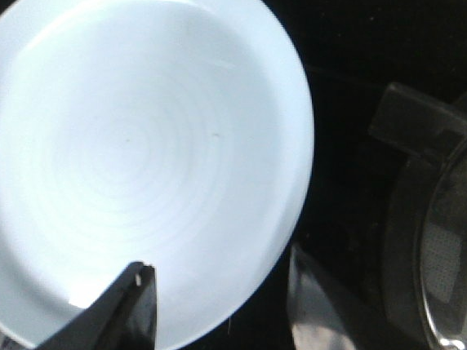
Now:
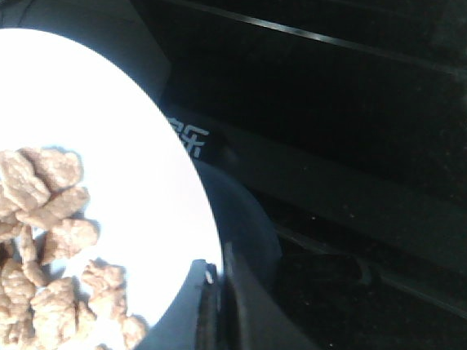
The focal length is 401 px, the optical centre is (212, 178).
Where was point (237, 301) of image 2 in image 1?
on the gripper
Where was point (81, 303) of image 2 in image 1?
out of view
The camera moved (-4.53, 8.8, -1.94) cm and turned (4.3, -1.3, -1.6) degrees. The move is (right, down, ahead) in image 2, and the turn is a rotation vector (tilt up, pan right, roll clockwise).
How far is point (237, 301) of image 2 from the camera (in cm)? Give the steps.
In image 1: it moves with the camera, so can't triangulate
Depth by eye: about 8.7 cm
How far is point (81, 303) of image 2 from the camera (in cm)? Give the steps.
In image 1: out of view, so can't triangulate
Depth by eye: about 13.8 cm
